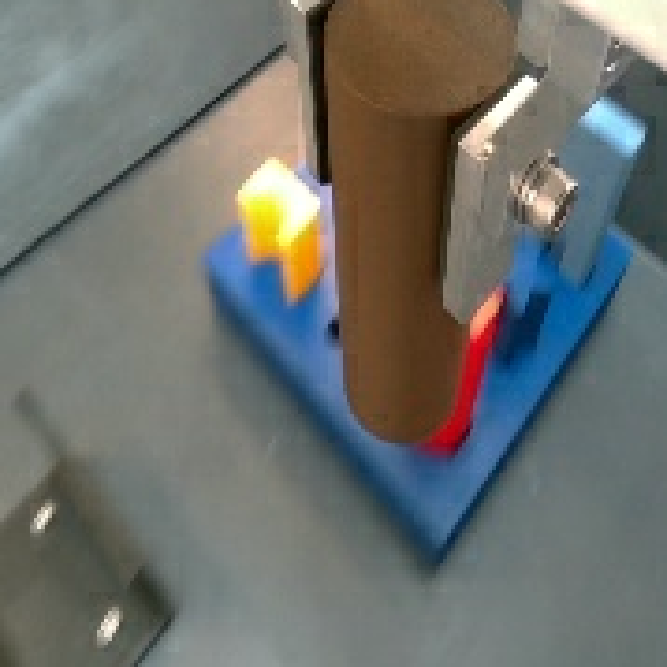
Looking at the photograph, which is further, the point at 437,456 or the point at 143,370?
the point at 143,370

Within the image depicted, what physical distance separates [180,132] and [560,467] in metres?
0.40

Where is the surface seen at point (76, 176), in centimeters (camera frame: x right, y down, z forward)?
(-22.1, -10.2, 51.6)

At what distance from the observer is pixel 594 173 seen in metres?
0.35

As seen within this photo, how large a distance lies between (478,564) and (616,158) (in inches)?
8.34

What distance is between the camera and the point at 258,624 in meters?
0.37

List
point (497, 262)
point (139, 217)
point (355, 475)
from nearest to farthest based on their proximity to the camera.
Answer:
point (497, 262) → point (355, 475) → point (139, 217)

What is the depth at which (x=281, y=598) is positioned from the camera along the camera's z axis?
1.245 feet

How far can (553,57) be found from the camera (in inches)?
3.85

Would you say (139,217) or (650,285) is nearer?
(650,285)

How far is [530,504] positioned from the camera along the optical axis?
0.40m

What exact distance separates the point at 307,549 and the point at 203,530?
0.07 m

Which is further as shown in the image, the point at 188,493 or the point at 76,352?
the point at 76,352

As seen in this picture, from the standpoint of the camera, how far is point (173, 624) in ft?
1.23

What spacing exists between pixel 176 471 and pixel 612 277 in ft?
1.08

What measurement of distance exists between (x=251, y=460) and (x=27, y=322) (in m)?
0.20

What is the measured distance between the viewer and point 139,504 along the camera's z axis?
41.0 cm

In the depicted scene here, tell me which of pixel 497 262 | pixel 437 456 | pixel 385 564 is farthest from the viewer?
pixel 385 564

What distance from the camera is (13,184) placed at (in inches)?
19.48

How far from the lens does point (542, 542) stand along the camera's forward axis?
1.262ft

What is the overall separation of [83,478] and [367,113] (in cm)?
31.5

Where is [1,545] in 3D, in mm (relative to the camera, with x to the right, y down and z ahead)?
(-215, 104, 395)

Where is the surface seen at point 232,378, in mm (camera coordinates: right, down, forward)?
(-75, 25, 447)
